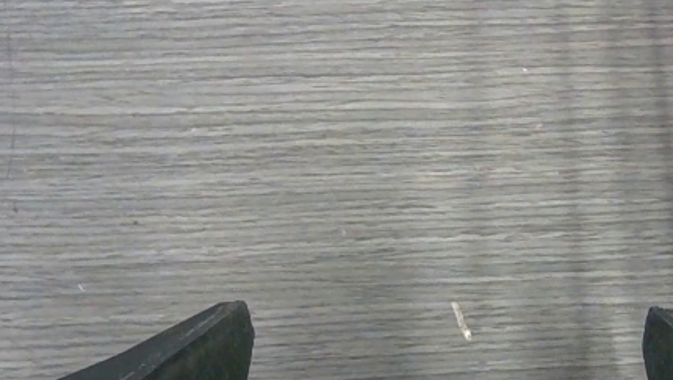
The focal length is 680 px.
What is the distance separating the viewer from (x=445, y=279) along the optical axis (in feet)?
0.59

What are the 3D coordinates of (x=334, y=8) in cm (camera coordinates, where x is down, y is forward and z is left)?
(-5.6, 21.8, 0.0)

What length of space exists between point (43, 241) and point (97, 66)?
0.06 m

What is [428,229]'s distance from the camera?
0.611 feet

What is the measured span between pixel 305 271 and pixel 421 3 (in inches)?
3.66

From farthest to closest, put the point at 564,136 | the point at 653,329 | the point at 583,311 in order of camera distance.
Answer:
the point at 564,136 → the point at 583,311 → the point at 653,329

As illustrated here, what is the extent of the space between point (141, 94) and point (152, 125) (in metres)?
0.01

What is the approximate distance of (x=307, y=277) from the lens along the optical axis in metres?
0.18

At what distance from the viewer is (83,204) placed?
0.657ft

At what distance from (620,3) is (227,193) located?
0.444 feet

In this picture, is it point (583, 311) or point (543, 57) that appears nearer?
point (583, 311)

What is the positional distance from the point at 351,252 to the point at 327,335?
2.3 centimetres

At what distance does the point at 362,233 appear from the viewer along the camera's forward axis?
188 millimetres

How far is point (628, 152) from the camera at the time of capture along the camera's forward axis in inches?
7.42

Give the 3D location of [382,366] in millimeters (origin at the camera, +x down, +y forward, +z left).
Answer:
(46, 173, -12)

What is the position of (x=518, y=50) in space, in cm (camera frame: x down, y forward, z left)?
(-4.3, 20.6, -5.6)

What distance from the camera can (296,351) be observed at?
17.7 cm

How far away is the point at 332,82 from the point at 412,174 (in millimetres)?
38

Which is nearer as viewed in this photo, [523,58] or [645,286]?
[645,286]

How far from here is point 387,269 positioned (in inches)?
7.20

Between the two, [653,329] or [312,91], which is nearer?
[653,329]

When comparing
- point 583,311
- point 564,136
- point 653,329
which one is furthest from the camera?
point 564,136

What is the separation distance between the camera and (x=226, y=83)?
8.31 inches
